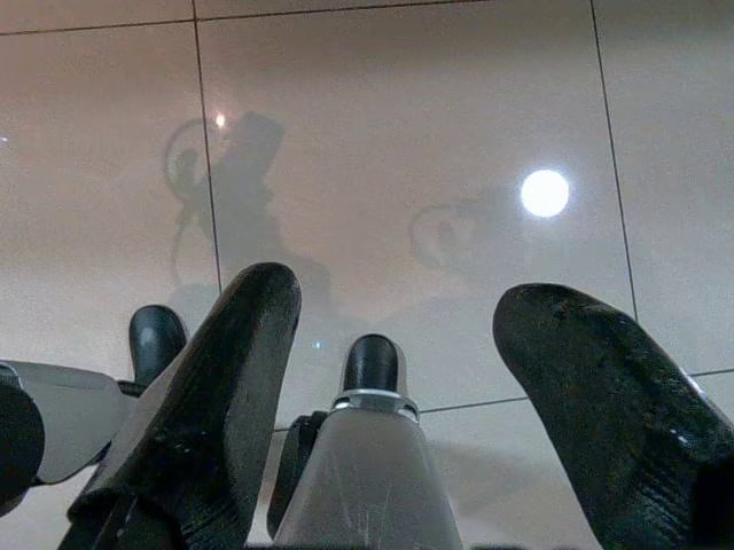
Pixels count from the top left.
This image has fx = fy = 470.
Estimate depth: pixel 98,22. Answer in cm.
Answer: 63.0 cm
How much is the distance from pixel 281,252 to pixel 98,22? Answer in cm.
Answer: 40.1 cm
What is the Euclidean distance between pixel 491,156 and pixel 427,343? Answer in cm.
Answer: 27.0 cm
